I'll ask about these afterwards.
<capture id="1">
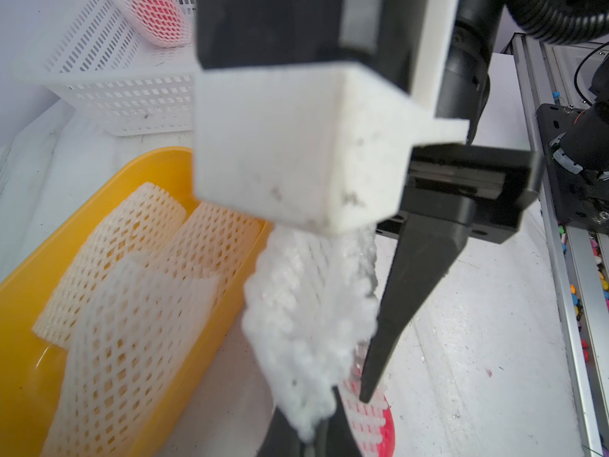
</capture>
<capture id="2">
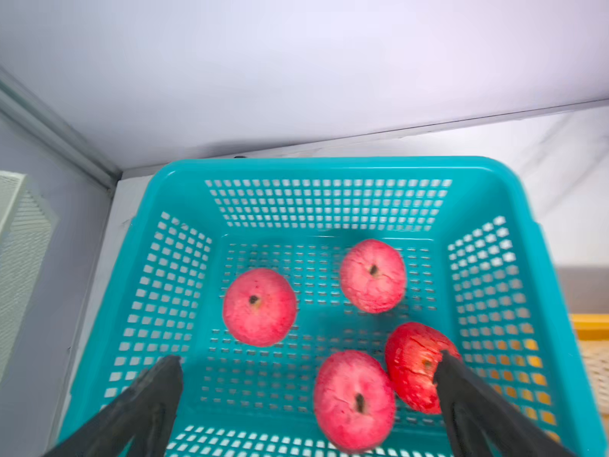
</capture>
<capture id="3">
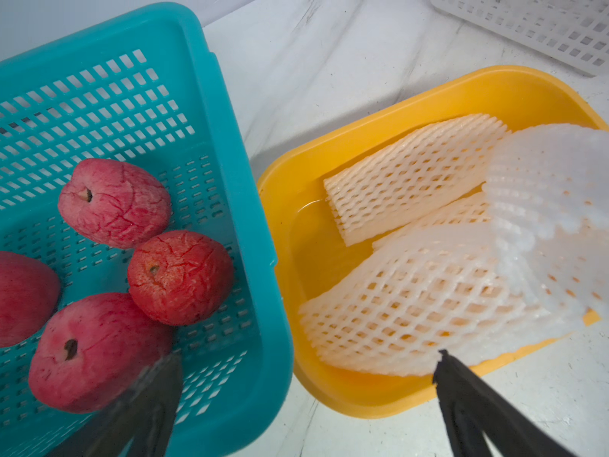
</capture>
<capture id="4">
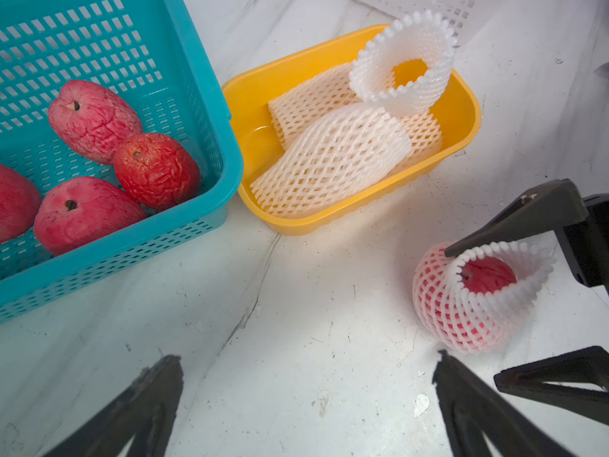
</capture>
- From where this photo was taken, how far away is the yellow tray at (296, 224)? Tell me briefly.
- Looks like 205 mm.
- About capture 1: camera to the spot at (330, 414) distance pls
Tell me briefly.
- 66 mm, roughly.
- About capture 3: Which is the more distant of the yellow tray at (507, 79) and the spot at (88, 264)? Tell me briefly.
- The spot at (88, 264), I'd say.
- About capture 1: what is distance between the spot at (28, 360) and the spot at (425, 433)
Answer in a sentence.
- I'd say 328 mm.
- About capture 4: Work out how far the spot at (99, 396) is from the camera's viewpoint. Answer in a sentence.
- Its depth is about 229 mm.
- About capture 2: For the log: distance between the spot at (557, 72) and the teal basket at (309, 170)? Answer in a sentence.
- I'd say 380 mm.
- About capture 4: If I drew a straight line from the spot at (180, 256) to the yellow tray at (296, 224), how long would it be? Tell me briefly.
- Just about 138 mm.
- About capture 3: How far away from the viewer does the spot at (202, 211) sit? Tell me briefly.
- About 253 mm from the camera.
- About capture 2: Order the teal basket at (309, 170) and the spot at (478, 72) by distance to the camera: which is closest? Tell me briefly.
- The teal basket at (309, 170), I think.
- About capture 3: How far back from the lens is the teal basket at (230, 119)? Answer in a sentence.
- I'd say 151 mm.
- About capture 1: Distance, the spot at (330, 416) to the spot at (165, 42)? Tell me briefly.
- Estimated: 586 mm.
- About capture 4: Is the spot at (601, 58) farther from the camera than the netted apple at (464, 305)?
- Yes.
